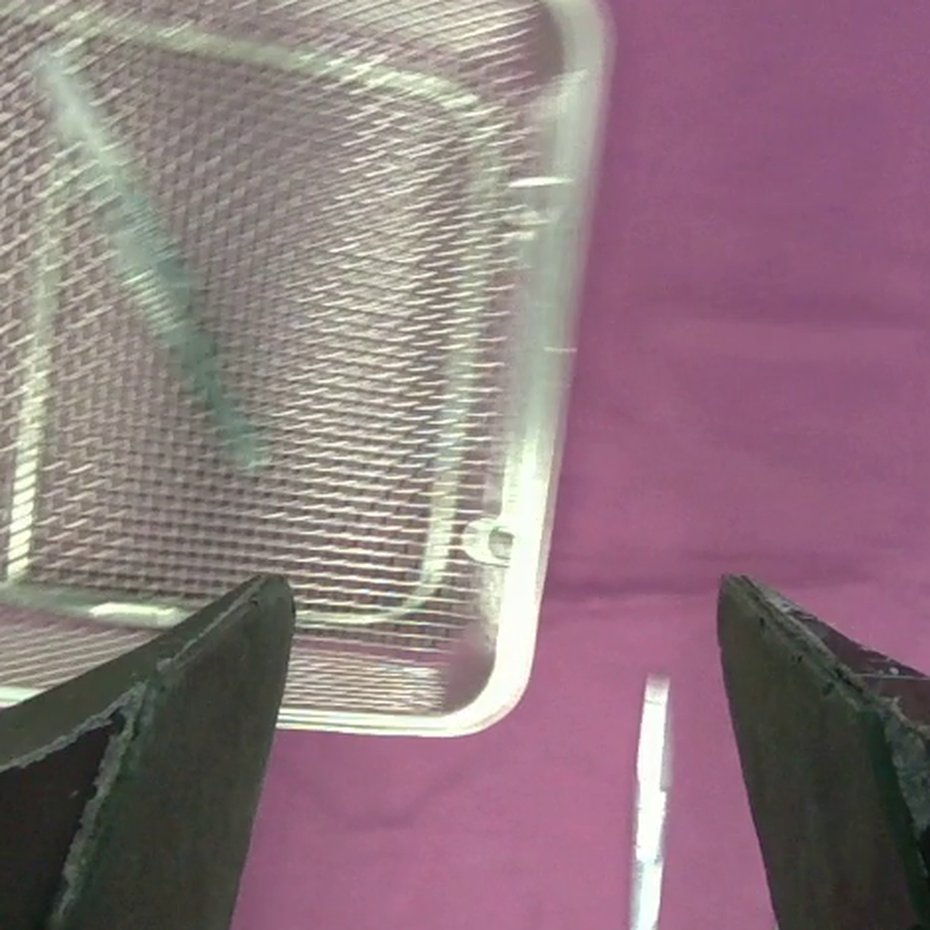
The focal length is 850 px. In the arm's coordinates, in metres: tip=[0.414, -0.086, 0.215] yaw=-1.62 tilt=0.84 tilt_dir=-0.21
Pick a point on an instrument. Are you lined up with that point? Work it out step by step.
Instrument: at (146, 294)
Where the gripper would land if lowered straight down: (418, 497)
Offset right in the picture ≈ -0.101 m
Offset up in the picture ≈ 0.077 m
Picture right, in the arm's axes = (cos(yaw), sin(yaw)) = (cos(-1.62), sin(-1.62)) = (-0.049, -0.999)
Picture up, in the arm's axes = (-sin(yaw), cos(yaw)) = (0.999, -0.049)
Move = offset right · picture right + offset up · picture up = -0.101 · (-0.049, -0.999) + 0.077 · (0.999, -0.049) = (0.082, 0.097) m
Goal = tip + move = (0.414, -0.086) + (0.082, 0.097) = (0.496, 0.011) m
Length of the move = √(0.082² + 0.097²) = 0.127 m
Lined up (within 0.02 m)? 0.127 ≥ 0.02, so no
